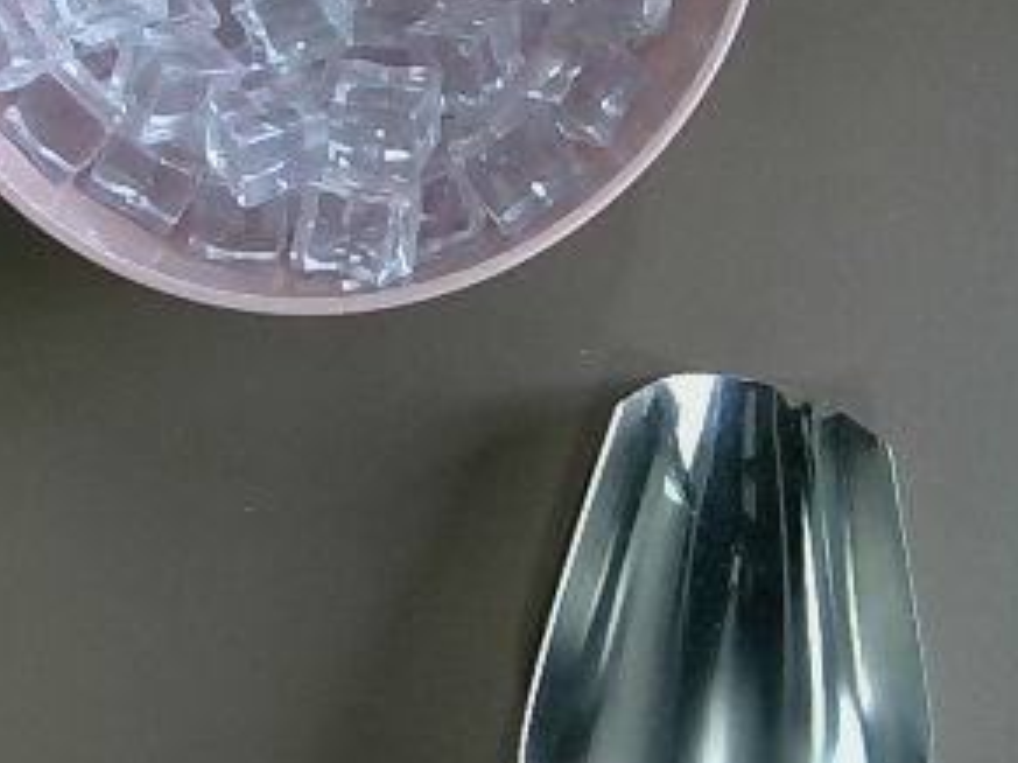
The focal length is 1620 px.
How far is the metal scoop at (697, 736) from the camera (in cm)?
38.7
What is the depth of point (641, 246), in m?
0.437
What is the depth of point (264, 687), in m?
0.433
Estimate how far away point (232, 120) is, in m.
0.383
